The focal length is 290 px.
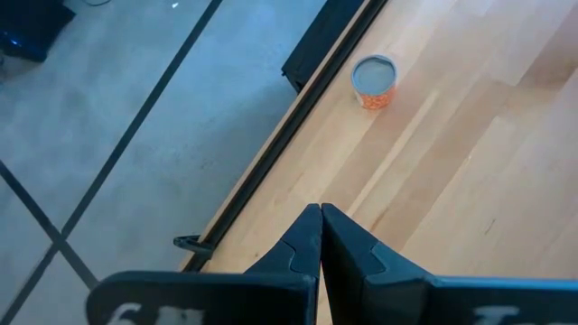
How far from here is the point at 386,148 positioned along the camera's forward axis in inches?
17.97

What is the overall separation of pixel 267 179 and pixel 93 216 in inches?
66.16

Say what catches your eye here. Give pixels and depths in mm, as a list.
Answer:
- orange-sided can (374, 81): 427 mm

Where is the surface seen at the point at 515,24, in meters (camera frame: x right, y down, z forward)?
(0.335, -0.211, 0.433)

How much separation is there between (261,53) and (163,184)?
0.895 m

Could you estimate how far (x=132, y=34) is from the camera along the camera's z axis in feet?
6.309

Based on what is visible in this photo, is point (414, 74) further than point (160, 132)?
No

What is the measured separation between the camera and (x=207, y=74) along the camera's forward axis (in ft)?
5.453

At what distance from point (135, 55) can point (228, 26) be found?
67.1 centimetres

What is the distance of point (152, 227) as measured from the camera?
157.0cm

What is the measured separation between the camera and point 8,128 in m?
2.138

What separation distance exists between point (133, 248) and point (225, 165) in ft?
2.282

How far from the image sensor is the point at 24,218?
1897 mm

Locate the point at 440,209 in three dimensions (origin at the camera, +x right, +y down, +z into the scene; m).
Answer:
(0.214, 0.064, 0.417)

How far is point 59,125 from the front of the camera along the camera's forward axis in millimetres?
1974

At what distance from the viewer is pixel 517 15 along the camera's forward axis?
0.435m

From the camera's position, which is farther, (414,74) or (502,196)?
(414,74)

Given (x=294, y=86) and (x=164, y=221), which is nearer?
(x=294, y=86)
